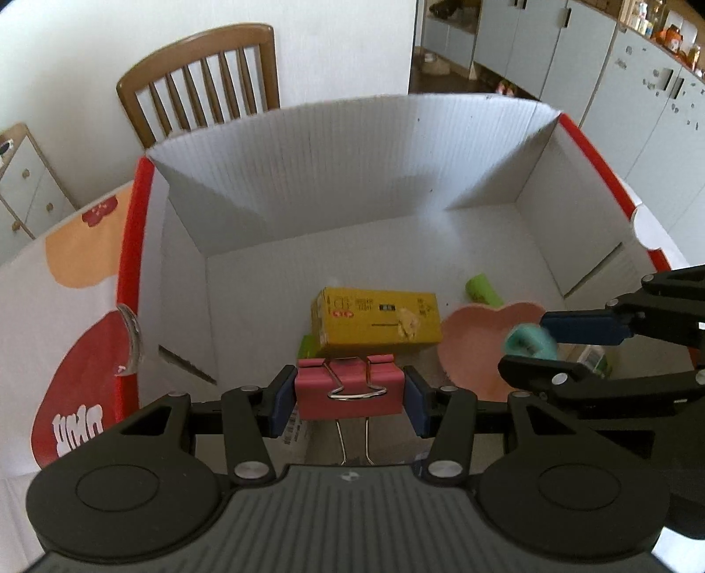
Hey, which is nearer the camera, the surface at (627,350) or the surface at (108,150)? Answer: the surface at (627,350)
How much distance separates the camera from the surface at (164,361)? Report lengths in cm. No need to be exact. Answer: roughly 13cm
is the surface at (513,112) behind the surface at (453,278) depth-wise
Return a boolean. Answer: false
